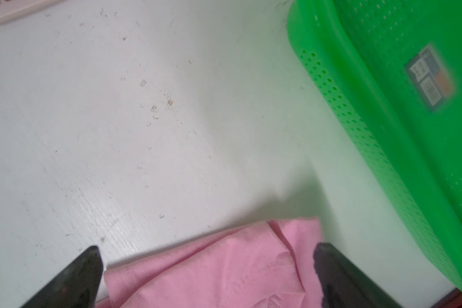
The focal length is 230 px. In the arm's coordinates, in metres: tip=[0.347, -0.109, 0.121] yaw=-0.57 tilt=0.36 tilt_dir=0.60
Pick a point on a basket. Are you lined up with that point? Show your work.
Basket: pixel (347, 77)
Spot straight below the gripper: (193, 167)
Offset right in the image ≈ 0.075 m
Offset up in the image ≈ 0.070 m
Image right, in the arm's axes = (cos(yaw), sin(yaw)) = (cos(-0.57), sin(-0.57)) = (0.842, -0.540)
Image up, in the arm's axes = (-sin(yaw), cos(yaw)) = (0.540, 0.842)
Move = offset right × image right + offset up × image up = 0.075 × (0.842, -0.540) + 0.070 × (0.540, 0.842) = (0.101, 0.018) m
New position = tip + move = (0.347, -0.109) + (0.101, 0.018) = (0.448, -0.091) m
Distance to move = √(0.101² + 0.018²) = 0.103 m
Lined up (within 0.02 m)? 0.103 ≥ 0.02, so no
